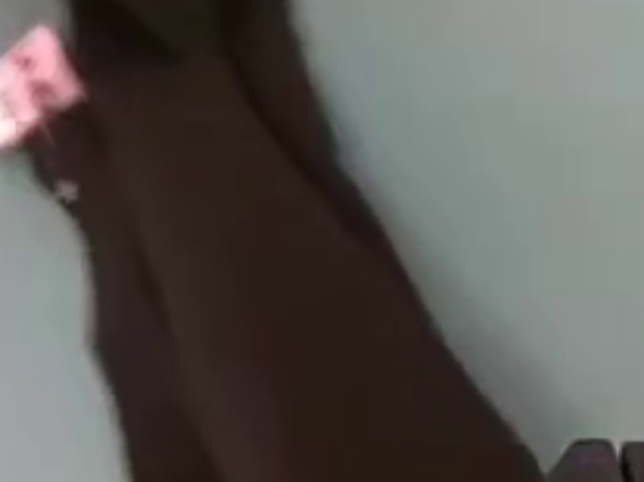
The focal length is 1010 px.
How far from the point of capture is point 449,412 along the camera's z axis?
8.85 inches

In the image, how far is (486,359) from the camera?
8.87 inches

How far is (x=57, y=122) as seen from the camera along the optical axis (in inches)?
12.73

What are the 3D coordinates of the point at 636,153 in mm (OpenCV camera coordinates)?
(73, -20, 227)

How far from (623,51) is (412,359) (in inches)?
3.55

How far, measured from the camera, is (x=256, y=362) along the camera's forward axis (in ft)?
0.820

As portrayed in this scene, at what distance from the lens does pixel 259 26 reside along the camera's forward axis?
30.6 cm

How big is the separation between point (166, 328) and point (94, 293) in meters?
0.027

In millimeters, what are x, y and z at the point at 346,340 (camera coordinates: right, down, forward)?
(7, 24, 241)

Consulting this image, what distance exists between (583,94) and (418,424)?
0.089m

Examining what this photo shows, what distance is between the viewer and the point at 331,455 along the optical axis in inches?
8.99

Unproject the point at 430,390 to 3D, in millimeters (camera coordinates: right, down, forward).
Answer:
(25, 34, 229)

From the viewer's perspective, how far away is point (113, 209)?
0.300 metres

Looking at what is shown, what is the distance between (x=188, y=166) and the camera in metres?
0.285

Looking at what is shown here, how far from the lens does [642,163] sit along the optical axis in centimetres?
22.5

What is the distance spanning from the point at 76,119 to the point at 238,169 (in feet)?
0.206

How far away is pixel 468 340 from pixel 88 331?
0.111 metres

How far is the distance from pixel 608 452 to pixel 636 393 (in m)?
0.111
